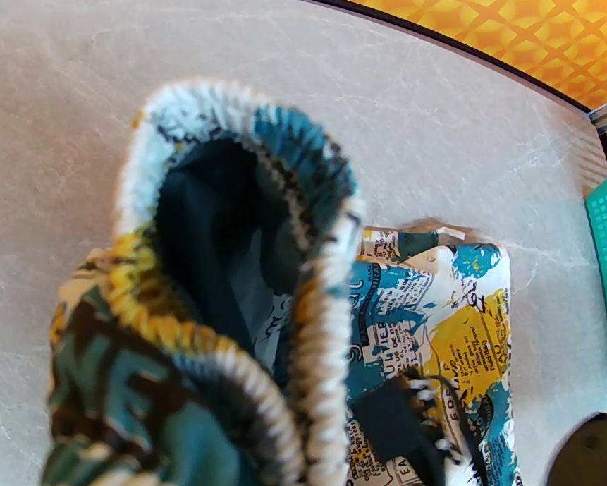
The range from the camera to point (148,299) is 6.7 cm.
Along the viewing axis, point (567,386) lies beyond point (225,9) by 7.0 cm.
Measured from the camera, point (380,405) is 23.9 cm away.
